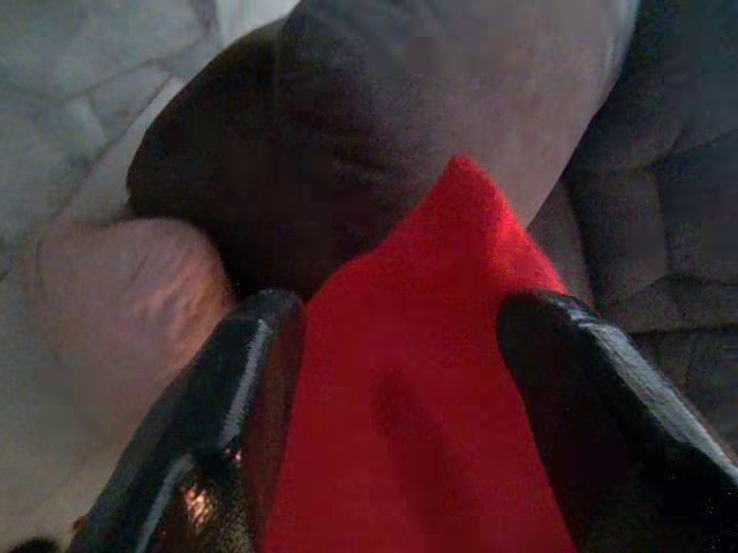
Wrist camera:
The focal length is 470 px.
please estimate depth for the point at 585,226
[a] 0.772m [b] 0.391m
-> a
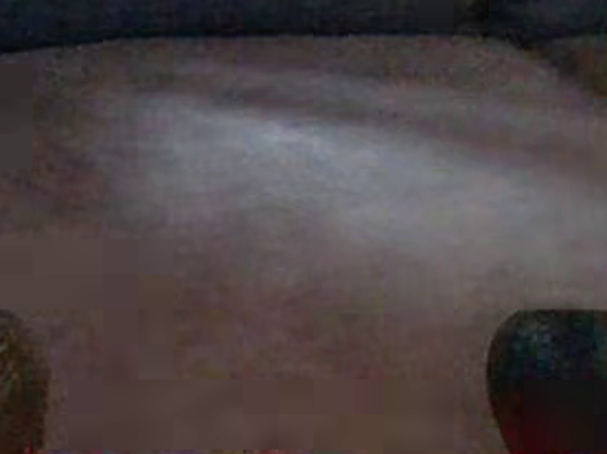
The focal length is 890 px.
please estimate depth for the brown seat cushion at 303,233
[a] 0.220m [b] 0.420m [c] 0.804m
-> b
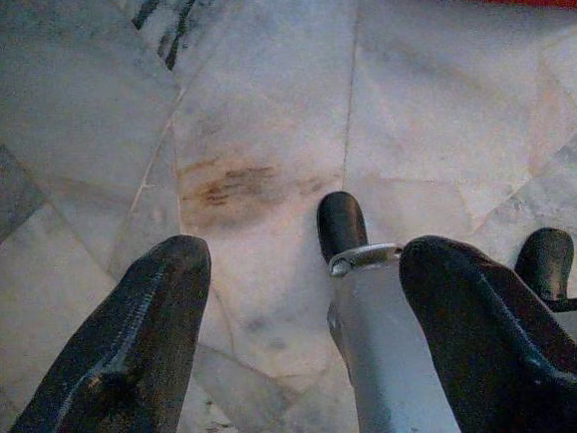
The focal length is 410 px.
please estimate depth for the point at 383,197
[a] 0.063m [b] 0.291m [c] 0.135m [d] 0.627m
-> d
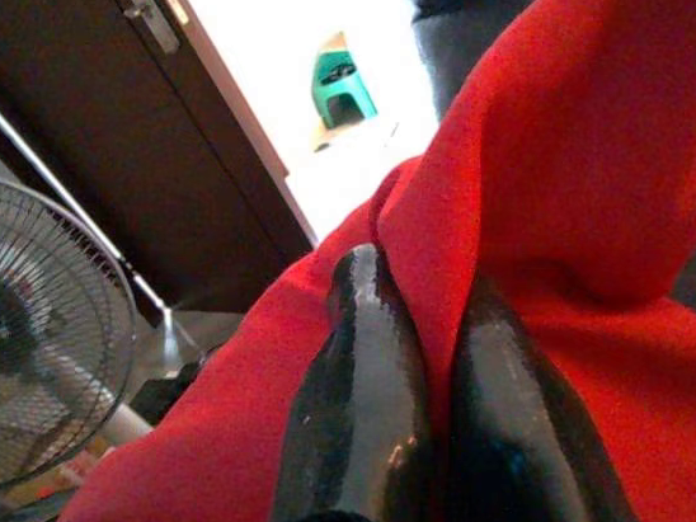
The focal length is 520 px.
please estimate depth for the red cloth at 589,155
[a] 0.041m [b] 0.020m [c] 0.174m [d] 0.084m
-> d
